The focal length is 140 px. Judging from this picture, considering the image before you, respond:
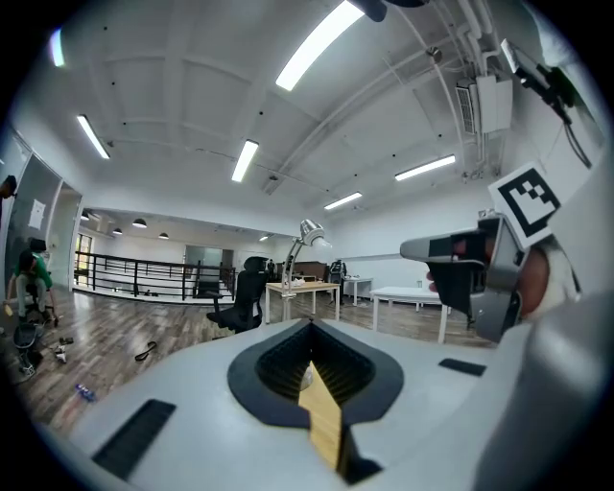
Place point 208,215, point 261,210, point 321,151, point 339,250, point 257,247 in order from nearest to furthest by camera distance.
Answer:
point 321,151 → point 208,215 → point 261,210 → point 339,250 → point 257,247

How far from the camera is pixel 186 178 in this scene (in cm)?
304.3

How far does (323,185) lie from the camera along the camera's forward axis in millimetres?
4160

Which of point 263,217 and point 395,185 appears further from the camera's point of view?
point 263,217

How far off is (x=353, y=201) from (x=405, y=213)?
5.753 ft

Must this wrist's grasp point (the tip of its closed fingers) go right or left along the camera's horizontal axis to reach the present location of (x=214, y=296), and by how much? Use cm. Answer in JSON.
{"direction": "left", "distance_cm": 101.5}

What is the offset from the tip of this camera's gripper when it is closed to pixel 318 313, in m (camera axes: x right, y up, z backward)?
(0.217, -1.563, -3.212)

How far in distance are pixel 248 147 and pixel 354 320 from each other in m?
3.718

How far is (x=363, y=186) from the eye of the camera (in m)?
3.934

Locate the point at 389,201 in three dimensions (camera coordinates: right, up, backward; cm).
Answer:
(257.4, 144.4, -419.0)

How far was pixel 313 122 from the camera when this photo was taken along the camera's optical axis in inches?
88.48

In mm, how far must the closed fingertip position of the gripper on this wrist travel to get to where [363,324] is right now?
2981

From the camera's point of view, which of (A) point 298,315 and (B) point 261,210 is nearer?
(A) point 298,315

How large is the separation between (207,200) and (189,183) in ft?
2.394

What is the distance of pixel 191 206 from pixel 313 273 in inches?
217.26

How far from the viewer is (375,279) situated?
4.421 meters

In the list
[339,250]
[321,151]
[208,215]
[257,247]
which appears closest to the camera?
[321,151]

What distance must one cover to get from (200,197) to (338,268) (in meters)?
4.370

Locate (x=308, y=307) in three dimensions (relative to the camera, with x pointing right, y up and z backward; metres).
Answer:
(-0.036, -1.695, -3.851)

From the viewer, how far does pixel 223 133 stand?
236.8cm

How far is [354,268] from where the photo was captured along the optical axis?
16.645ft

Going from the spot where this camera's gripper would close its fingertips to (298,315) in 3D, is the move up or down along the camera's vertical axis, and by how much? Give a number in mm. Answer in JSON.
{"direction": "down", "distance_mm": 1518}

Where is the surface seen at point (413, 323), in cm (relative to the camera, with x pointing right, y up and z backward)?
(198.2, -146.9, -221.0)

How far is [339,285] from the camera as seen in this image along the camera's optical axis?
2828mm

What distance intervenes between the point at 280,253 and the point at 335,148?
17.587 feet

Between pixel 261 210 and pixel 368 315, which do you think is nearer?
pixel 368 315

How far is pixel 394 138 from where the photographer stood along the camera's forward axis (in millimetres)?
2257
